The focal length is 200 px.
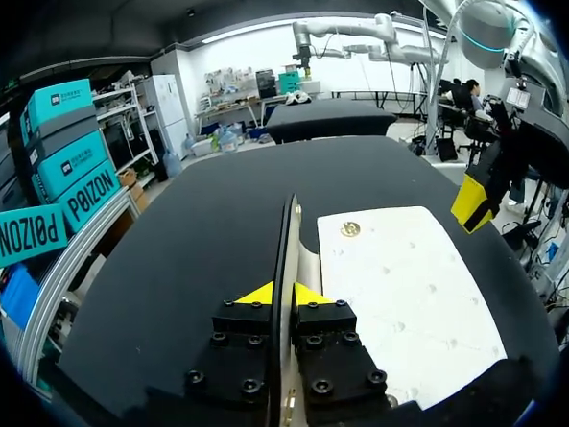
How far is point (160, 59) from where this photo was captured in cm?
317.9

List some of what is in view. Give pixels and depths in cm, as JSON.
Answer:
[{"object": "gold snap", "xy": [351, 229], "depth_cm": 25.0}]

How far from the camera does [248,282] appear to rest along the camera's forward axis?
0.216m

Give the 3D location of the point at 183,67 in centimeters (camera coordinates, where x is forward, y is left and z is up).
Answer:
(354.2, 245.7, 354.7)

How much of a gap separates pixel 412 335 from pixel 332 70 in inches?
195.36

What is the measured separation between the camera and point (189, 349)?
150 mm

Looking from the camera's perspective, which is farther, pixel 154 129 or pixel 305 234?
pixel 154 129

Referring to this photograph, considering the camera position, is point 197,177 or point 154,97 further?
point 154,97

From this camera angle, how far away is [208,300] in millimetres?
199

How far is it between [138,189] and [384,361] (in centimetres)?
111.7

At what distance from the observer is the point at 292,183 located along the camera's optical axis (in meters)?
0.390

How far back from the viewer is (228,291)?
0.683 feet

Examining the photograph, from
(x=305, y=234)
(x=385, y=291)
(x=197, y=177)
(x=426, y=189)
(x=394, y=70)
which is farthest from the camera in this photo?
(x=394, y=70)

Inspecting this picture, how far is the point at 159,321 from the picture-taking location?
177mm

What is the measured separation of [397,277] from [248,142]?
406.5cm

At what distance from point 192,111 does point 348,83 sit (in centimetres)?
372.2

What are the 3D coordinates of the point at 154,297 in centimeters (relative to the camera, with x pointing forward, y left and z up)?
(20.6, 16.8, -10.9)

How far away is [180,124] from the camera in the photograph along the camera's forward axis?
3.774 meters
